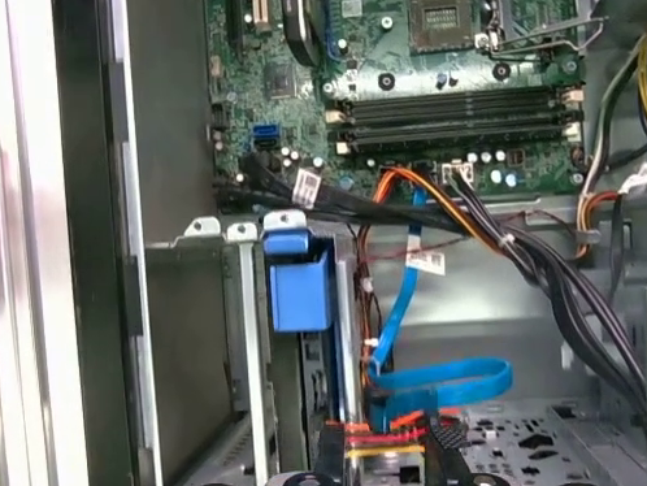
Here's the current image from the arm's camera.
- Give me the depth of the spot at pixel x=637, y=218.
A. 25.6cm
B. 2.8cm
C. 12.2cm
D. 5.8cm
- A.
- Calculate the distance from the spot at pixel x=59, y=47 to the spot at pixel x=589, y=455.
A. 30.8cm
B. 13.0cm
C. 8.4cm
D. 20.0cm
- A.
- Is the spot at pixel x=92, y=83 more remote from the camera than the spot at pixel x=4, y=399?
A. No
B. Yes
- A.
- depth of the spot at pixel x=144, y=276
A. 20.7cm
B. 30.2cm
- A.
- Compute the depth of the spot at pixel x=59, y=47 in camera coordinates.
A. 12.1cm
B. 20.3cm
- B.
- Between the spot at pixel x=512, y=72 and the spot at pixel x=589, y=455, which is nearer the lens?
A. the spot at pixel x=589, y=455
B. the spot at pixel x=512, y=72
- A.
